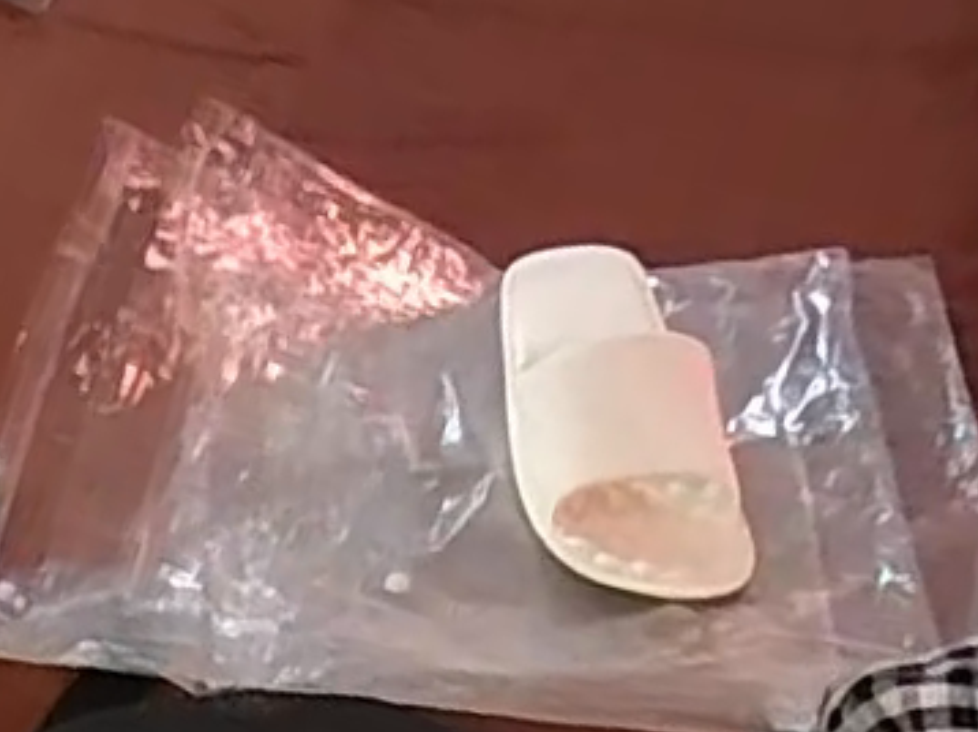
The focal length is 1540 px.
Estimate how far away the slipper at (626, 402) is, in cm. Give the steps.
Edge pixels: (573, 245), (654, 599)
Physical size across the line of sight: about 17.4 cm
Size in the image = sqrt((654 - 573)^2 + (599 - 245)^2) = 363 px
Depth = focal length * physical size / size in the image = 1540 * 17.4 / 363 = 73.8 cm
